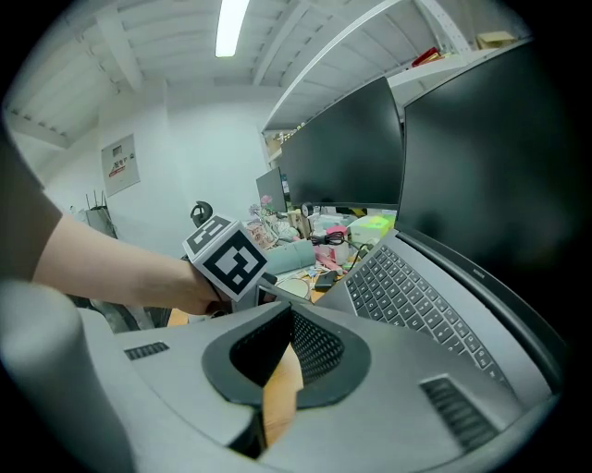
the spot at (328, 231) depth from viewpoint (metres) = 0.45
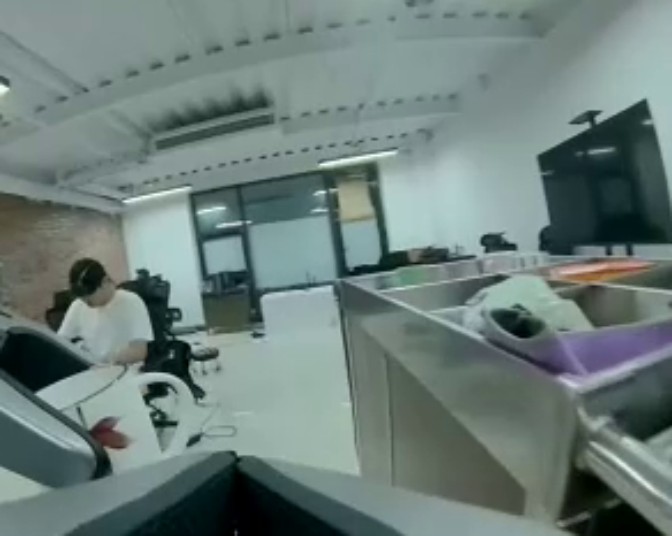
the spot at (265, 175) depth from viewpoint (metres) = 4.83
